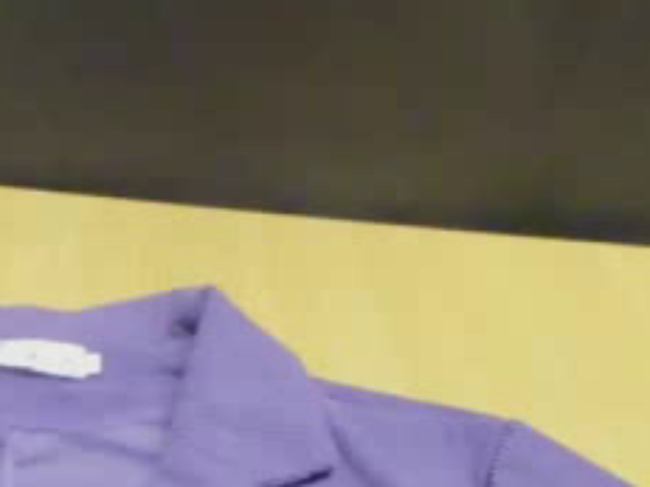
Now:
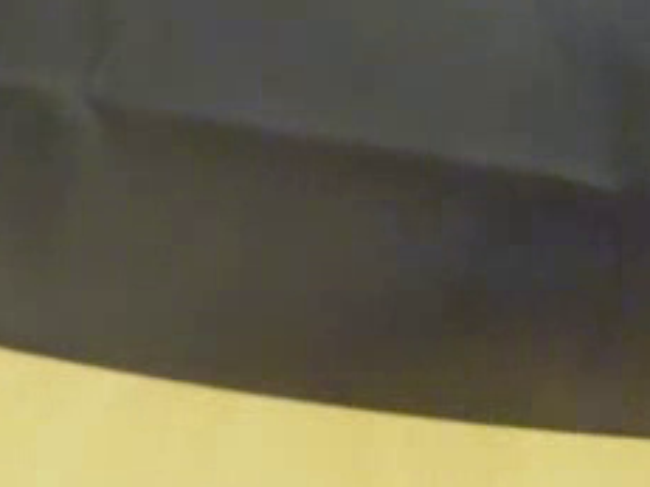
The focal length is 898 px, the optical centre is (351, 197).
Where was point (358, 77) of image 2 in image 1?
out of view
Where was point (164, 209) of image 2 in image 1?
out of view
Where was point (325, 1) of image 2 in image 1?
out of view
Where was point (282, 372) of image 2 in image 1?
out of view
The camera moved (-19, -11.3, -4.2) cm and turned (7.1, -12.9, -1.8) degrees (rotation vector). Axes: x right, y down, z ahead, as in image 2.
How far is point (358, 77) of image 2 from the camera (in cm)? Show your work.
In image 1: out of view, so can't triangulate
Estimated depth ≈ 49.3 cm
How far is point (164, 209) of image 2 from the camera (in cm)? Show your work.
In image 1: out of view, so can't triangulate
Estimated depth ≈ 53.7 cm
